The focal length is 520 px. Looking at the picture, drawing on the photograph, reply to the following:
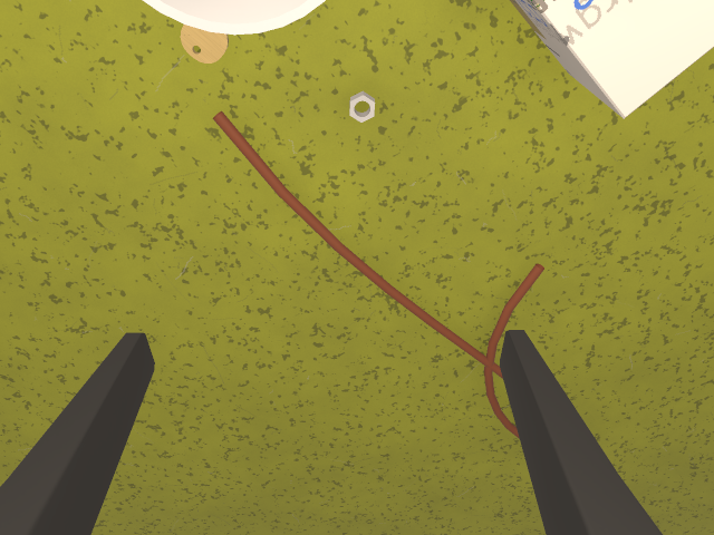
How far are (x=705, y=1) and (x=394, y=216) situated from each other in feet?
0.585

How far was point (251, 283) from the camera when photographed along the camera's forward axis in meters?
0.347

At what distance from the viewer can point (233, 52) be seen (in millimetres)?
261

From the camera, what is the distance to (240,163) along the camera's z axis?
0.972 feet

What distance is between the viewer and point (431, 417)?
1.427ft

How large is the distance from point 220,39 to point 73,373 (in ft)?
0.908

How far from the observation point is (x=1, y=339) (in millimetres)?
370

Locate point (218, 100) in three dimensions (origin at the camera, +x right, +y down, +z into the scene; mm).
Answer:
(-73, -87, 275)

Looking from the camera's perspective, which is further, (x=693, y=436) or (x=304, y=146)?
(x=693, y=436)

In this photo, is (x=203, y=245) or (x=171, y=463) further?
(x=171, y=463)

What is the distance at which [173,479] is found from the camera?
1.566ft

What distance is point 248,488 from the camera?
1.605ft

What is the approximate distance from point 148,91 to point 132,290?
0.137 m

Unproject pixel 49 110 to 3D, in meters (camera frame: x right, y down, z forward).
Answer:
(-0.162, -0.082, 0.276)

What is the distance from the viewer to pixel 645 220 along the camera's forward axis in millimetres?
327

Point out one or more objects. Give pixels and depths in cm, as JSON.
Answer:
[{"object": "nut", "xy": [362, 115], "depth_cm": 27.8}, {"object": "key", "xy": [206, 44], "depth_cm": 25.6}]

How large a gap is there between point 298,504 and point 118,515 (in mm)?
175

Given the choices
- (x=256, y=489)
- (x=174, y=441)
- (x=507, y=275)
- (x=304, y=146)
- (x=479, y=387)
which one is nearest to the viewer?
(x=304, y=146)
